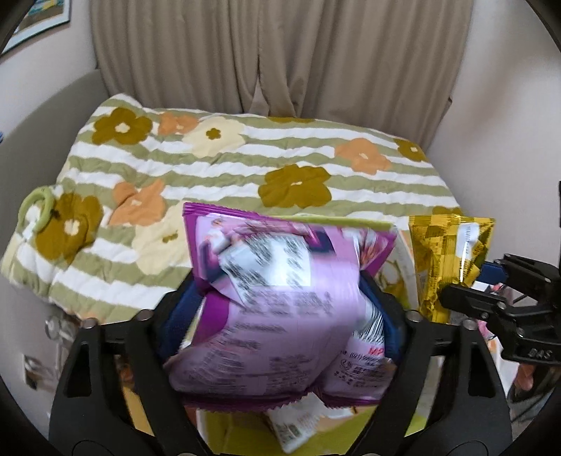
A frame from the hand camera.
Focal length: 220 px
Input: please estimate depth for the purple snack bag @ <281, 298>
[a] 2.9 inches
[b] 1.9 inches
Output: [a] 2.9 inches
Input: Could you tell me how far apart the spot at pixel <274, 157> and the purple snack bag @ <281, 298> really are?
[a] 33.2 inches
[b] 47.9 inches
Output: [a] 33.2 inches
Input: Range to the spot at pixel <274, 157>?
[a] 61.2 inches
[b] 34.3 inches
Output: [b] 34.3 inches
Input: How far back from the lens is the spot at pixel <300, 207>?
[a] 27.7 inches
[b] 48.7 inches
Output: [a] 27.7 inches
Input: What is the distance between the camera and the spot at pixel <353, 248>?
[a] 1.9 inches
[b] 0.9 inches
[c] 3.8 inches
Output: [c] 3.8 inches
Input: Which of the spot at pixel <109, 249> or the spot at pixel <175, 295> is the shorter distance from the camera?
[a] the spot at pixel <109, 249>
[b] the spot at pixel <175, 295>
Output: [b] the spot at pixel <175, 295>
